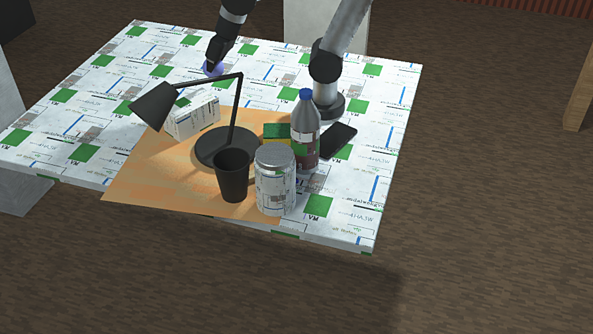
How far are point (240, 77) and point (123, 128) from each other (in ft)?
1.23

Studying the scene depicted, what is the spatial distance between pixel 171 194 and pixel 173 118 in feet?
0.68

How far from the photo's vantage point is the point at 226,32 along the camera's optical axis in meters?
1.35

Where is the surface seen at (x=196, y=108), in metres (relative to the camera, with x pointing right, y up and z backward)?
(-0.249, 0.146, -1.368)

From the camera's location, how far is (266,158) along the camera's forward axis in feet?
3.64

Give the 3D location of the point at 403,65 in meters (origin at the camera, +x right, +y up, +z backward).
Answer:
(0.325, 0.307, -1.665)

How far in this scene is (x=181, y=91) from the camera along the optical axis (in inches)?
61.38

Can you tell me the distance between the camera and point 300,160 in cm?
126.5

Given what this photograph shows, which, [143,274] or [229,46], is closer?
[229,46]

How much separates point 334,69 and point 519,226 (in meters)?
1.30

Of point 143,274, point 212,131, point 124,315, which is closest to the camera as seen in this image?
point 212,131

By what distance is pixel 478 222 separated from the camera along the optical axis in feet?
7.41

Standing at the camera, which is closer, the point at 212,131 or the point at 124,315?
the point at 212,131

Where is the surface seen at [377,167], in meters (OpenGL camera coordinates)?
(0.194, -0.002, -1.312)

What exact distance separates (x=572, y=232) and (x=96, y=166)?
1855 mm

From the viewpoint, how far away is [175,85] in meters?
1.14

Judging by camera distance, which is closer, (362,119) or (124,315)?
(362,119)

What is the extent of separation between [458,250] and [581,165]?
85.2cm

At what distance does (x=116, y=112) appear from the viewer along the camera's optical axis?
147.9 centimetres

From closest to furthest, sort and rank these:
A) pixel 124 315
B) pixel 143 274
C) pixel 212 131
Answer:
pixel 212 131 → pixel 124 315 → pixel 143 274

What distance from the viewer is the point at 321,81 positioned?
4.533 ft

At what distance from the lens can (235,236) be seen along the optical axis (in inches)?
86.43

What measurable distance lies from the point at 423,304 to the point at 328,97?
93.1 centimetres
